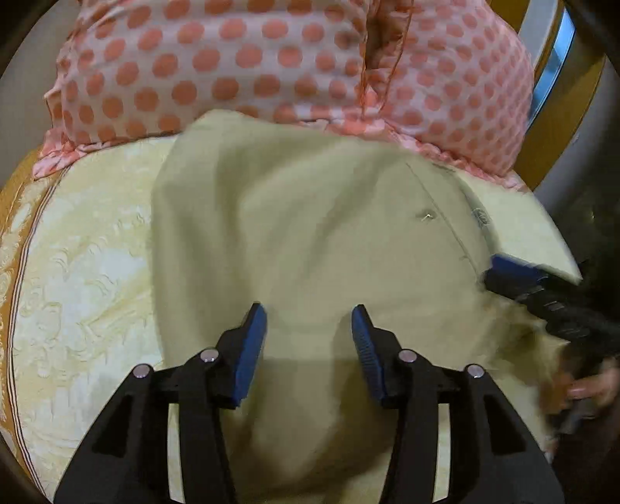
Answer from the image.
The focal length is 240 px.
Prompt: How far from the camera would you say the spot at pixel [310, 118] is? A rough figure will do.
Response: 25 centimeters

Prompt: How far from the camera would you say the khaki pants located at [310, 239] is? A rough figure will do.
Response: 14 centimeters

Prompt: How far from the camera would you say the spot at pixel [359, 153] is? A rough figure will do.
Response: 20 centimeters

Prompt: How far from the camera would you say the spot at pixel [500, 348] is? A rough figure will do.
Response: 13 centimeters

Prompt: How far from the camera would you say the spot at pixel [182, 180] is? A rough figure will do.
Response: 13 centimeters

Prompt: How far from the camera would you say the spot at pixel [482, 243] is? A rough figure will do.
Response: 18 centimeters

